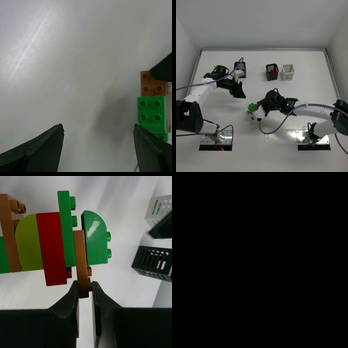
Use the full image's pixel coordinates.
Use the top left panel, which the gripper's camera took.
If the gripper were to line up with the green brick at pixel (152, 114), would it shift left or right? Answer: Right
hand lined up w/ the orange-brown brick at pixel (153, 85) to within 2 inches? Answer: No
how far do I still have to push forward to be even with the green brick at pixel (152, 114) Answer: 40 millimeters
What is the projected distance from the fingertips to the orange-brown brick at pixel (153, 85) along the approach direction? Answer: 74 millimeters
